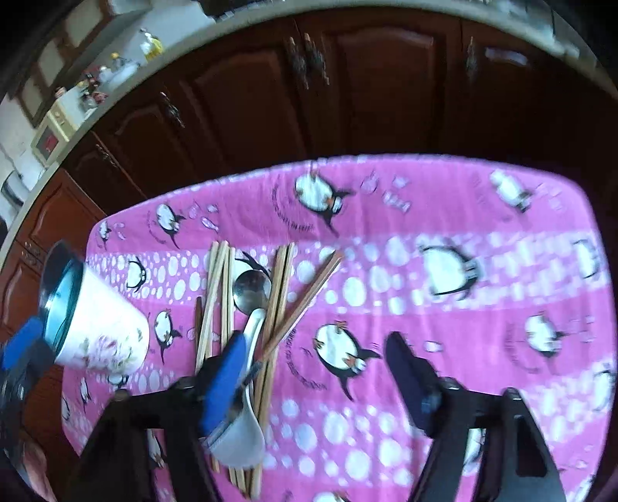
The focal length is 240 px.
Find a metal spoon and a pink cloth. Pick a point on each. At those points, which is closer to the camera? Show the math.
Metal spoon: at (252, 286), depth ≈ 21.6 cm
Pink cloth: at (509, 238), depth ≈ 16.2 cm
Depths: 16.2 < 21.6
Closer: pink cloth
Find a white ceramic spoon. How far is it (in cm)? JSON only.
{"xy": [241, 446], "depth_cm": 14.7}
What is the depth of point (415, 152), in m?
0.61
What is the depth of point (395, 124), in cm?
54.0
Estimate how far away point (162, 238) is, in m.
0.26
